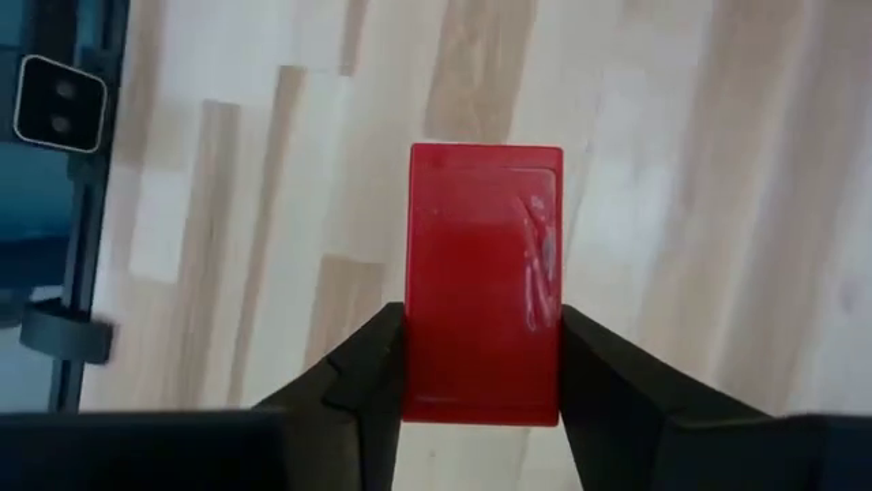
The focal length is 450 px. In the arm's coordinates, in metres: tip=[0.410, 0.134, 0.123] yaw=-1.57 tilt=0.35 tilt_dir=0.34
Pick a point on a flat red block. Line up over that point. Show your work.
Flat red block: at (487, 259)
Spot straight below the gripper: (479, 322)
Offset right in the image ≈ 0.002 m
Offset up in the image ≈ 0.017 m
Image right, in the arm's axes = (cos(yaw), sin(yaw)) = (cos(-1.57), sin(-1.57)) = (0.001, -1.000)
Image up, in the arm's axes = (-sin(yaw), cos(yaw)) = (1.000, 0.001)
Move = offset right · image right + offset up · image up = 0.002 · (0.001, -1.000) + 0.017 · (1.000, 0.001) = (0.017, -0.002) m
New position = tip + move = (0.410, 0.134) + (0.017, -0.002) = (0.427, 0.132) m
Length of the move = √(0.017² + (-0.002)²) = 0.017 m
Lined up already (within 0.02 m)? 0.017 < 0.02, so yes
